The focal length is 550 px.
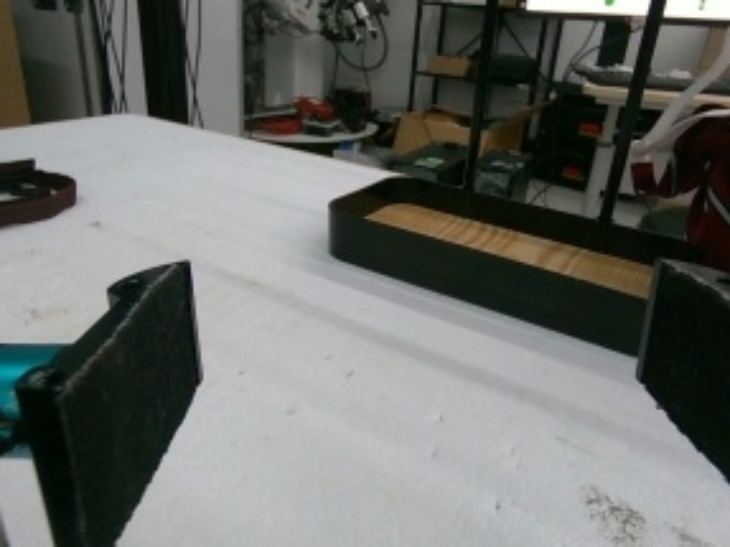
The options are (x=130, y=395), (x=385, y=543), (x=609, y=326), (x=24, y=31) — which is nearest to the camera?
(x=130, y=395)

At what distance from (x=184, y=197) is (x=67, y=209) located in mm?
79

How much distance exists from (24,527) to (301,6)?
9.189ft

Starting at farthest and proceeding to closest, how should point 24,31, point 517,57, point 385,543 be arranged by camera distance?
1. point 517,57
2. point 24,31
3. point 385,543

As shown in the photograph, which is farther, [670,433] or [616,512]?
[670,433]

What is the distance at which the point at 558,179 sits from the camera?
2.766m

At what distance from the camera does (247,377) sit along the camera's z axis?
0.733ft

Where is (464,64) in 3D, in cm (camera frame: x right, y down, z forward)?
(52.1, -109.6, 289.4)

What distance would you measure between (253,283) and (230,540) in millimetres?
159

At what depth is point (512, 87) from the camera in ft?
9.370

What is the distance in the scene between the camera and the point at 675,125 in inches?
11.45

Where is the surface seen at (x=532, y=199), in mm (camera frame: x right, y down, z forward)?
(752, -331, 2479)

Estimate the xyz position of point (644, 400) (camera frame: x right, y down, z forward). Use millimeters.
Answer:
(114, 52, 226)

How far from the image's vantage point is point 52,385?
0.061 meters

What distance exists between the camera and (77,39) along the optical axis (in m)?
1.921

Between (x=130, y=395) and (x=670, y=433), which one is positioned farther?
(x=670, y=433)

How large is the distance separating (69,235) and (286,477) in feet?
0.793

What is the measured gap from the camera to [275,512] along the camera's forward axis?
16.6 centimetres

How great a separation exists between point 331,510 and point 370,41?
338.5 centimetres

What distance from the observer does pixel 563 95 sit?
8.502ft

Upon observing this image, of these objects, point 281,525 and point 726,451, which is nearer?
point 726,451

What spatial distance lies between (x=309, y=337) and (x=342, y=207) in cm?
11.7

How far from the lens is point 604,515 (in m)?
0.172
